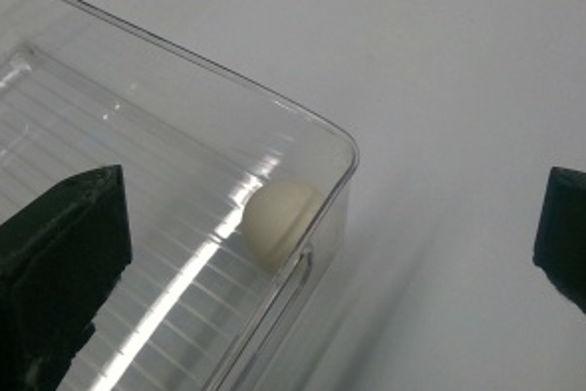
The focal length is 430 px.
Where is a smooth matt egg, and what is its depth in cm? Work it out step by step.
Position in the image: (279, 215)
Opposite edges: (253, 255), (298, 181)
Span in the image = sqrt((298 - 253)^2 + (255 - 181)^2) = 87 px
Actual span: about 3.9 cm
Depth = focal length * actual span / span in the image = 430 * 3.9 / 87 = 19.3 cm
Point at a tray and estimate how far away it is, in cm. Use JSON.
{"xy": [173, 96], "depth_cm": 26.8}
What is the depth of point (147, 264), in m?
0.213
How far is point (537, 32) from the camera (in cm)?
27.2
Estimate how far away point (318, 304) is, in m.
0.199
